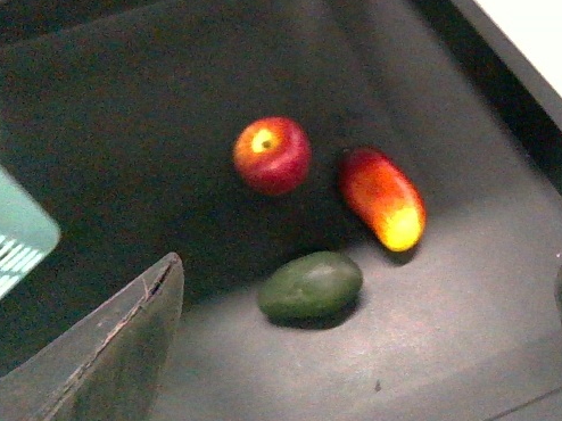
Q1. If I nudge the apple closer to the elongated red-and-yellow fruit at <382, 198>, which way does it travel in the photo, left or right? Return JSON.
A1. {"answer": "right"}

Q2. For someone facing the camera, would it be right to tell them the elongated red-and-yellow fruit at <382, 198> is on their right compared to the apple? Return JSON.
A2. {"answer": "no"}

